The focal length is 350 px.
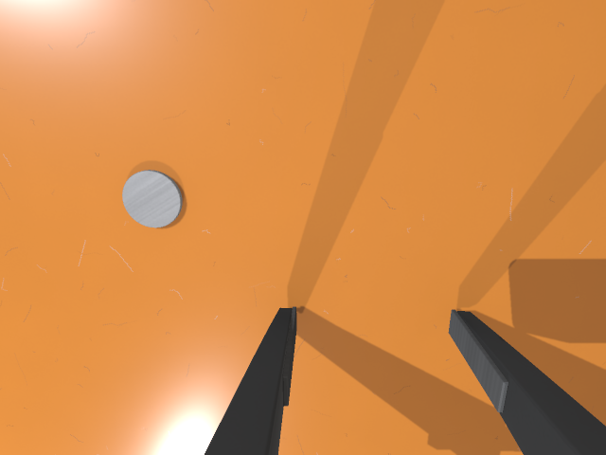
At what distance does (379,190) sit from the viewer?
12.3cm

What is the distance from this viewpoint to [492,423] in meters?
0.153

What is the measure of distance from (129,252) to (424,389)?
0.431 ft

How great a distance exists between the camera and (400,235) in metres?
0.128

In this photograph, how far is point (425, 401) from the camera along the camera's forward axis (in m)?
0.150

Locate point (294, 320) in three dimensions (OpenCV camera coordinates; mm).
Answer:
(-3, 33, 124)

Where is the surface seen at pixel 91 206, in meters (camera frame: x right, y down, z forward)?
(-0.076, -0.008, 0.127)

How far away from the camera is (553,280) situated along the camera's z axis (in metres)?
0.132

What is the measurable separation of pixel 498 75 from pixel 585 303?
0.093 meters

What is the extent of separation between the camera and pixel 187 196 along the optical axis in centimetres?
12.5

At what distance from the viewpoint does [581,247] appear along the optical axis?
5.04 inches

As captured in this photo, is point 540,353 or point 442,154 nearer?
point 442,154

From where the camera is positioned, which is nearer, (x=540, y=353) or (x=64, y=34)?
(x=64, y=34)

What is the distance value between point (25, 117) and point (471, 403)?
202 mm

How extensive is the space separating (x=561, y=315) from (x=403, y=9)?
126 millimetres

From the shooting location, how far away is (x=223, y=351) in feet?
0.473

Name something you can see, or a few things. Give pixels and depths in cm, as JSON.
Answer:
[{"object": "coin", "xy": [151, 198], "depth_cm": 12.4}]
